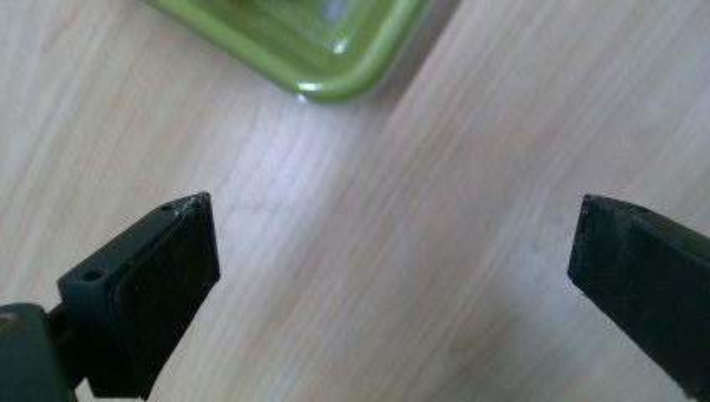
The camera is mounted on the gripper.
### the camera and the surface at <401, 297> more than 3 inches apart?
Yep.

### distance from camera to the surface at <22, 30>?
6.2 inches.

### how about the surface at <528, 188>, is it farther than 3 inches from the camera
Yep.

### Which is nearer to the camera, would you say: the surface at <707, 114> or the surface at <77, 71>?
The surface at <707, 114>.

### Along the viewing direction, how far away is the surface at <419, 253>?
6.1 inches.

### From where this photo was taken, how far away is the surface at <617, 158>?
5.4 inches.

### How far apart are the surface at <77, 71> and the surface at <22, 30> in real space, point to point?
1.1 inches.

